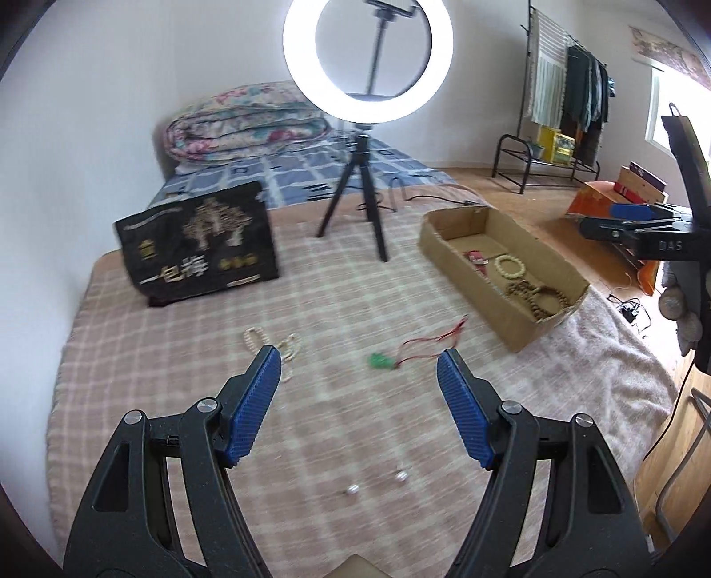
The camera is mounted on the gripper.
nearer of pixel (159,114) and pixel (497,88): pixel (159,114)
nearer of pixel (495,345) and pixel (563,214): pixel (495,345)
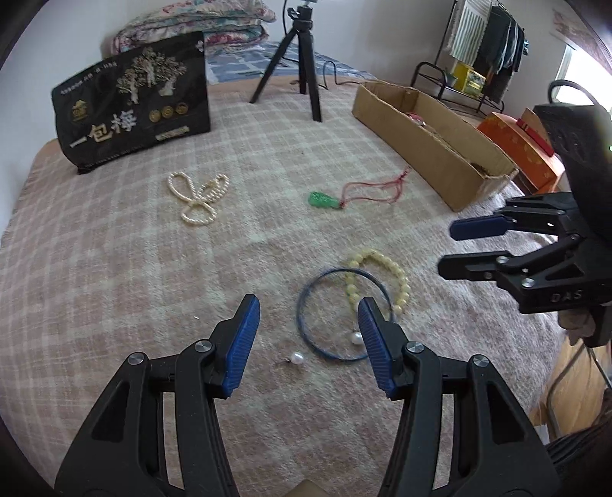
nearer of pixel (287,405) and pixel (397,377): pixel (397,377)
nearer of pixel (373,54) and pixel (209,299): pixel (209,299)
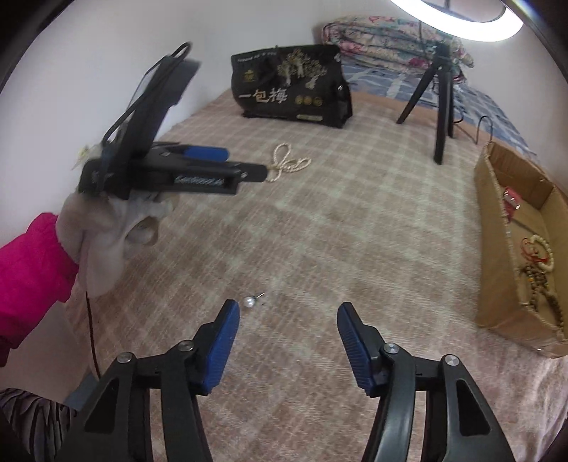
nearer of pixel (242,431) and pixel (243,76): pixel (242,431)
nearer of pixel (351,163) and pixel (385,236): pixel (385,236)
